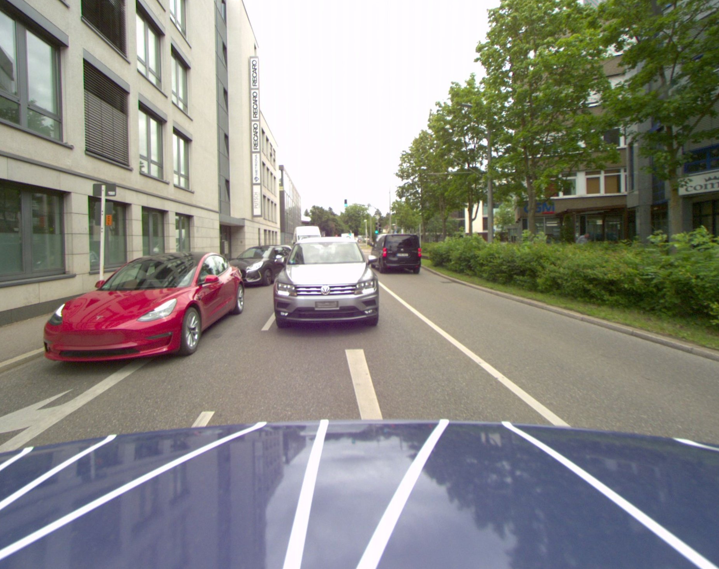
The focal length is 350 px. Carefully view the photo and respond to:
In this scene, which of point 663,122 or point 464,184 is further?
point 464,184

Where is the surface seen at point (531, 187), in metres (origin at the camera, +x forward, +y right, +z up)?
(19.82, 9.24, 5.34)

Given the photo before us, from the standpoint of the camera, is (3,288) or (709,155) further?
(709,155)

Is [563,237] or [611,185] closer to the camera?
[563,237]

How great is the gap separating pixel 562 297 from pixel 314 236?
1936 cm

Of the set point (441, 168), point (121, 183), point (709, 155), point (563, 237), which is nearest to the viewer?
point (121, 183)

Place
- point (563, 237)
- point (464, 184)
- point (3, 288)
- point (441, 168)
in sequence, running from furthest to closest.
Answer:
1. point (441, 168)
2. point (464, 184)
3. point (563, 237)
4. point (3, 288)

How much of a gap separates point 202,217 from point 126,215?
21.2 ft

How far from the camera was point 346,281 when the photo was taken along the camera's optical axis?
6040mm

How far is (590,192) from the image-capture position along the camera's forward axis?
90.5ft

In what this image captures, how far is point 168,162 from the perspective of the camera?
1278 cm

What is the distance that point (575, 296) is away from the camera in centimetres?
836

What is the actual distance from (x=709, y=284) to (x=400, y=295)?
6712mm

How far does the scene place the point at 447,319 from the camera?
25.6ft

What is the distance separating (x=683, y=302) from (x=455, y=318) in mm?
3588

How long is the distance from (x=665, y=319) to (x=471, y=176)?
64.7 ft

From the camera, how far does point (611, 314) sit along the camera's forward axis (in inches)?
298

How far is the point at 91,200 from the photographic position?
26.5ft

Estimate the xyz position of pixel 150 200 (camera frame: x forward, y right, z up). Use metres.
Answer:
(11.56, -7.38, 2.92)

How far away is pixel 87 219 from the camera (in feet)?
27.6

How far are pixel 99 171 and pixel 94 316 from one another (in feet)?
21.5

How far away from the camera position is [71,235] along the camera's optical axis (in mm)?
7821

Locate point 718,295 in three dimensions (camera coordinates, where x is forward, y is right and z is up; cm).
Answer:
(559, 501, -11)
